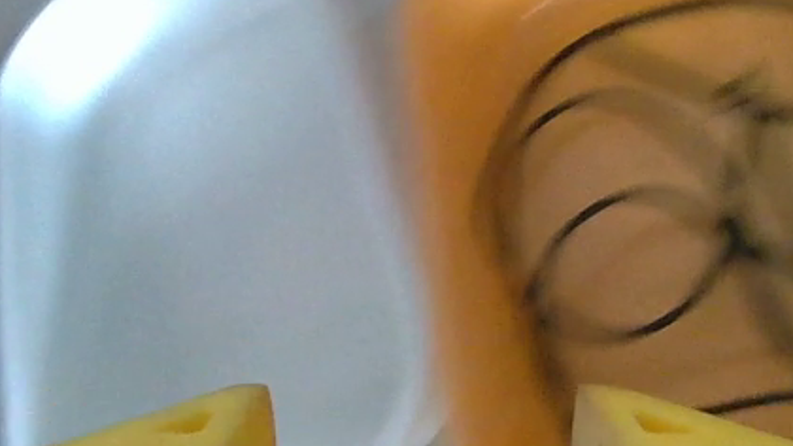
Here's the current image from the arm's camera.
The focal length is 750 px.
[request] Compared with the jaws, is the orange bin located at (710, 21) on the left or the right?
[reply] right
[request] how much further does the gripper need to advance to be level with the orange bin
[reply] about 198 mm
